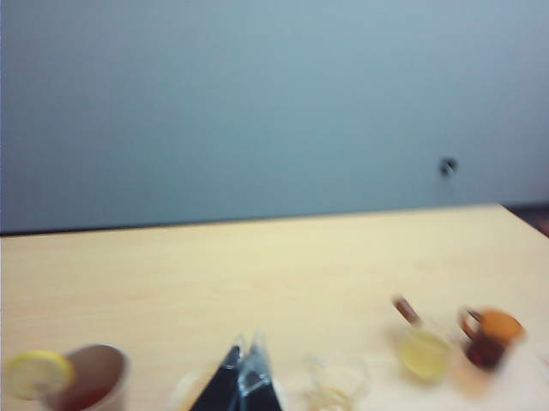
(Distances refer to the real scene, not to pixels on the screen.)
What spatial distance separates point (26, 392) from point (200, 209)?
5.651 ft

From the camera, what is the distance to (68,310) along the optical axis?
1.782 feet

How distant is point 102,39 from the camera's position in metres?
1.534

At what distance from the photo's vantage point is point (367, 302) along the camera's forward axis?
60.8cm

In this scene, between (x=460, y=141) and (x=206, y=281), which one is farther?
(x=460, y=141)

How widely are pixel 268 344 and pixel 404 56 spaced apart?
173.8 centimetres

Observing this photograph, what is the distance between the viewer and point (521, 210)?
2.641 m

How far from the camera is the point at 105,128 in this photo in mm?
1706

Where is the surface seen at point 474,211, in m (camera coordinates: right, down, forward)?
(0.452, 0.011, 0.917)

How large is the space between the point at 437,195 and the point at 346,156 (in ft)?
2.344

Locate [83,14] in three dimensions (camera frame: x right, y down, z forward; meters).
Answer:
(-0.748, -0.729, 1.476)

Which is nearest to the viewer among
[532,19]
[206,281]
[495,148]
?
[206,281]

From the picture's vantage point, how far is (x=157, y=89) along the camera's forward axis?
65.92 inches

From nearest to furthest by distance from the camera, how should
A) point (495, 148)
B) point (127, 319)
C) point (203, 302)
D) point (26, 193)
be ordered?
point (127, 319)
point (203, 302)
point (26, 193)
point (495, 148)

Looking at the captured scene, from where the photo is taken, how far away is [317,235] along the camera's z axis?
76.4cm

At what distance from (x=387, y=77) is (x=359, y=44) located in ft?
0.746

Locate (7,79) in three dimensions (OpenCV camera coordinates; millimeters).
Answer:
(-1073, -499, 1522)

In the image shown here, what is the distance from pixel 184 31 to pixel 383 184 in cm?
132.4

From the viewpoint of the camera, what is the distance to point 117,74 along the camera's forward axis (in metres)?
1.607

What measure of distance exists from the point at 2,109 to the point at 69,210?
0.522 meters

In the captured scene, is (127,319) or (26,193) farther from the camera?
(26,193)

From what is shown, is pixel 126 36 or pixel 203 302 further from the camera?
pixel 126 36

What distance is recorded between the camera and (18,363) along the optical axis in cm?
33.4
